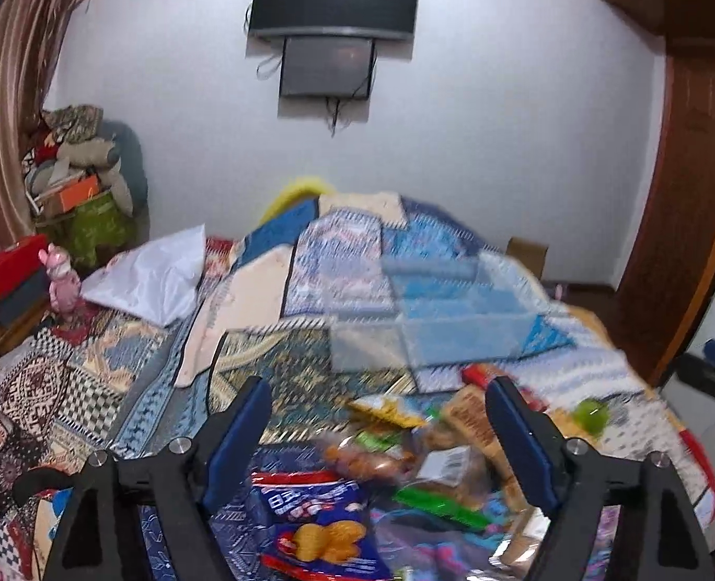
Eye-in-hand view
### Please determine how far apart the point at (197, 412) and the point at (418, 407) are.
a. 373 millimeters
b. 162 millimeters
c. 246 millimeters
c.

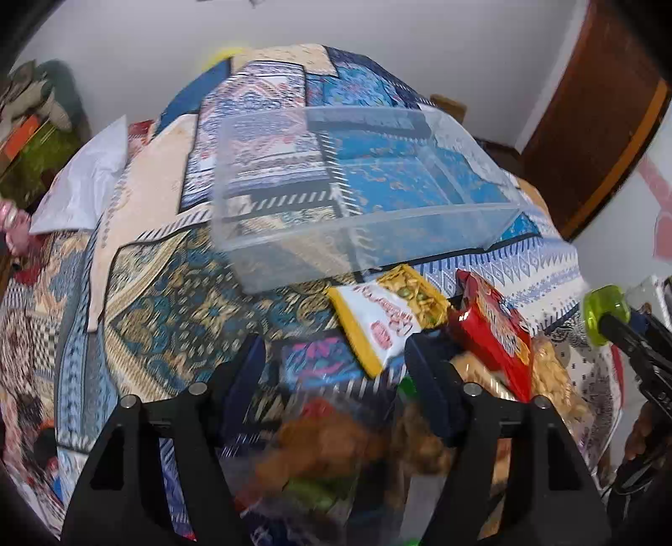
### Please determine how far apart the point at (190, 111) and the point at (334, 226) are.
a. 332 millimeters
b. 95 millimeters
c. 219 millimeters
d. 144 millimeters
a.

